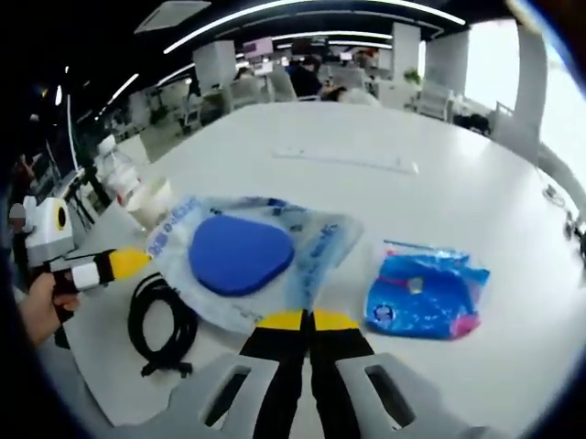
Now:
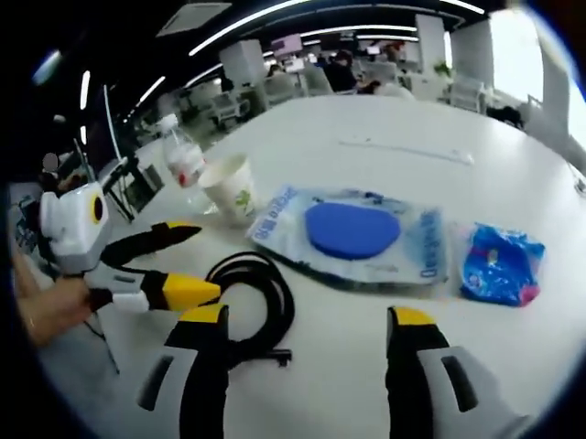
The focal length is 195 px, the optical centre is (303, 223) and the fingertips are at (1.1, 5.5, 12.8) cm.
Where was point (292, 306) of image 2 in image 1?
[196, 324]
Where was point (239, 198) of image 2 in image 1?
[158, 220]
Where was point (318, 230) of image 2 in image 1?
[198, 253]
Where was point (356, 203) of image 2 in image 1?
[252, 215]
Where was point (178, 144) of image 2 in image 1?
[115, 166]
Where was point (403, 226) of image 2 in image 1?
[296, 248]
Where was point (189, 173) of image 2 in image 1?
[123, 194]
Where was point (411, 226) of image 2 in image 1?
[304, 248]
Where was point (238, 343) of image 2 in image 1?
[153, 352]
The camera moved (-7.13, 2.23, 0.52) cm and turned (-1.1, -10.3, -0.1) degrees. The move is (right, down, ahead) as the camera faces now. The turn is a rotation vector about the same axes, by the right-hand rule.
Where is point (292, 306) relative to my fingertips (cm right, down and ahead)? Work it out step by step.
Match in image 1: (196, 324)
Lens distortion: too large to triangulate
Depth: about 16.4 cm
Right of the camera: about -0.9 cm
Down from the camera: about 7.5 cm
From the fingertips = (right, down, depth) - fingertips = (-0.9, 7.5, 16.4) - (1.1, 5.5, 12.8) = (-2.0, 2.0, 3.6) cm
Between the fingers? no
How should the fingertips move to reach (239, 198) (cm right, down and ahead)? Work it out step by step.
Match in image 1: (158, 220)
Lens distortion: too large to triangulate
Depth: about 22.4 cm
Right of the camera: about -7.7 cm
Down from the camera: about -3.1 cm
From the fingertips = (right, down, depth) - fingertips = (-7.7, -3.1, 22.4) - (1.1, 5.5, 12.8) = (-8.8, -8.6, 9.6) cm
Between the fingers? no
